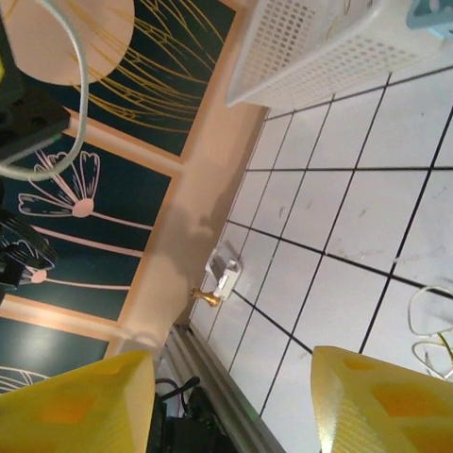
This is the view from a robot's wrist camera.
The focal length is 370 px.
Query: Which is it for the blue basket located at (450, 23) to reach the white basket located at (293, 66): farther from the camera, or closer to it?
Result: farther
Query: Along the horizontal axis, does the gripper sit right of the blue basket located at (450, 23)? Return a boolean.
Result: false
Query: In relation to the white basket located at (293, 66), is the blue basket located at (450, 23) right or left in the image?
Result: right
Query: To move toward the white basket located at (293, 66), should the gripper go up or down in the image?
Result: up
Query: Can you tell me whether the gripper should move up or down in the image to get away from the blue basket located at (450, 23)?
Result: down
